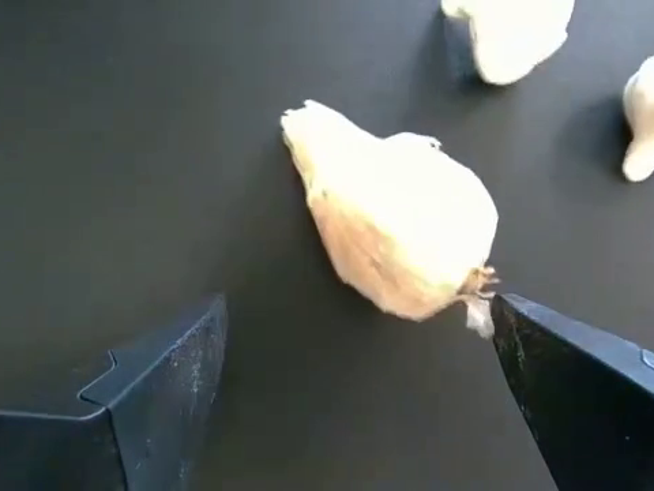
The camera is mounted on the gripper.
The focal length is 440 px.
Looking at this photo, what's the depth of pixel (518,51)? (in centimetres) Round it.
About 12 cm.
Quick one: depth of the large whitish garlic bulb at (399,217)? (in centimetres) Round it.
Its depth is about 9 cm.
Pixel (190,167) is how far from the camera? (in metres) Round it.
It's about 0.12 m away.
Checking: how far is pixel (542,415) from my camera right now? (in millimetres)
Around 86 mm.
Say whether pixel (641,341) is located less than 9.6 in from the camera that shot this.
Yes.
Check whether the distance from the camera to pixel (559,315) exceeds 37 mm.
Yes.
